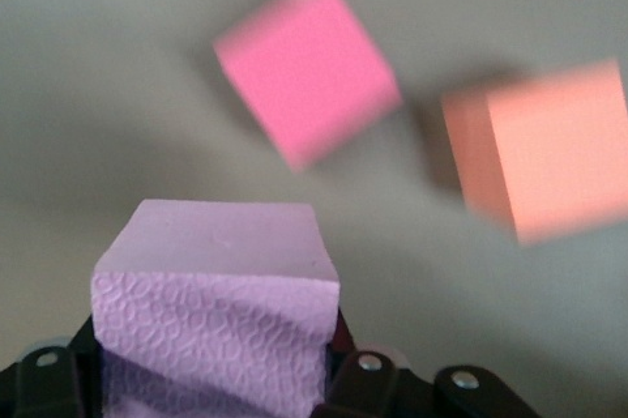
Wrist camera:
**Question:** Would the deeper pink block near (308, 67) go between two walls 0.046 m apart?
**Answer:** No.

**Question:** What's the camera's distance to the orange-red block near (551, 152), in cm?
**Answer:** Approx. 21.8 cm.

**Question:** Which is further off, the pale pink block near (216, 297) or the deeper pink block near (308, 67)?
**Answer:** The deeper pink block.

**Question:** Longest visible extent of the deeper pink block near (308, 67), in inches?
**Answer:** Approx. 3.5 in.

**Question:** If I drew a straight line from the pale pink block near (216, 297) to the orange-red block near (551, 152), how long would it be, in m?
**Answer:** Approx. 0.174 m.

